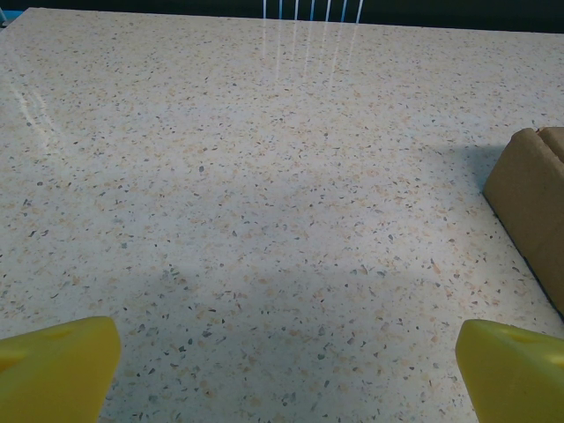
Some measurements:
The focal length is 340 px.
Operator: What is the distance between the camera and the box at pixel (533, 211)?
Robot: 183mm
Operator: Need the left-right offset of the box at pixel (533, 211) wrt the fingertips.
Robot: 132mm right
